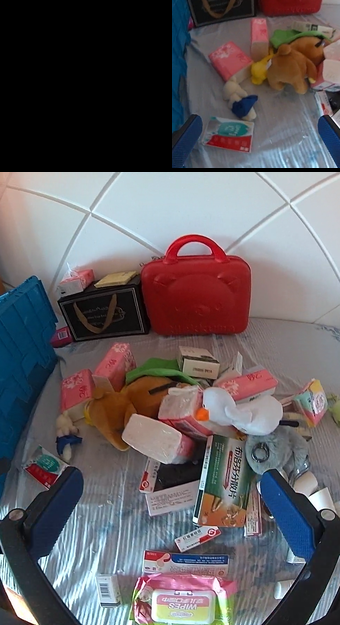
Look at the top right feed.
depth of the table at 285,165
A rough figure will do.
27 cm

Find the depth of point 280,39. A rough figure will do.
45 cm

Say the depth of point 267,106. A rough figure will do.
35 cm

the depth at point 266,129? A rough figure will do.
32 cm

Of point 191,145 and point 272,109, which has the smaller depth?
point 191,145

i need the depth for point 336,52
A rough figure will do.
30 cm

